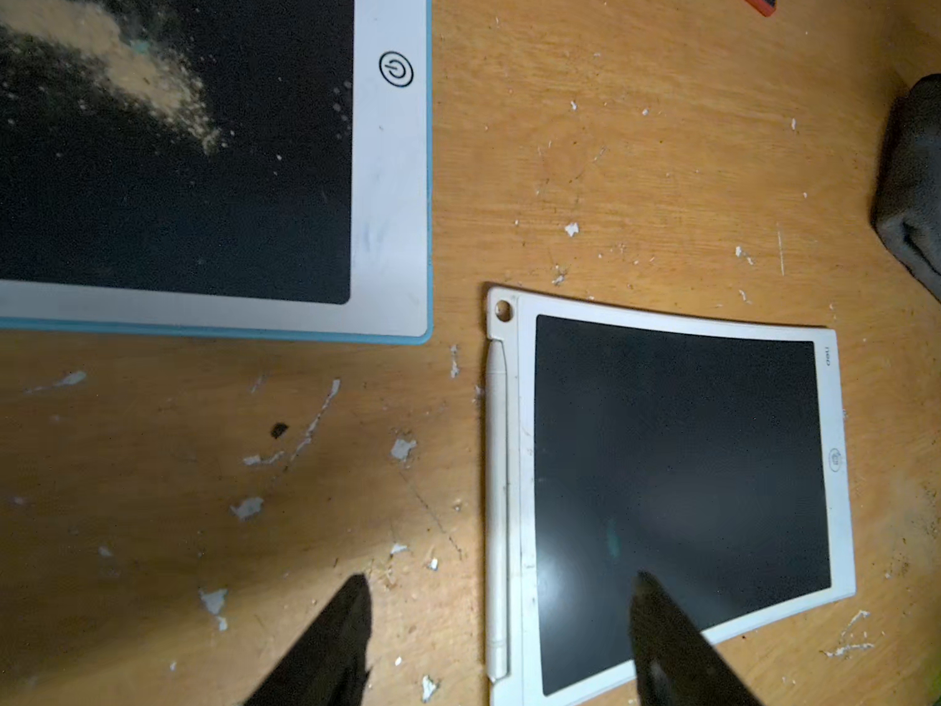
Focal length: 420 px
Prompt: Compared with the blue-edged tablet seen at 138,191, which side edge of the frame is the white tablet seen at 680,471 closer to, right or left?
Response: right

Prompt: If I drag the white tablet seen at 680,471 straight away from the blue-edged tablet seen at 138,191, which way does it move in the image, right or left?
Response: right

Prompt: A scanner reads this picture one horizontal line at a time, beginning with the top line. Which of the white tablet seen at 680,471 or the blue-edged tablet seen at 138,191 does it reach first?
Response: the blue-edged tablet

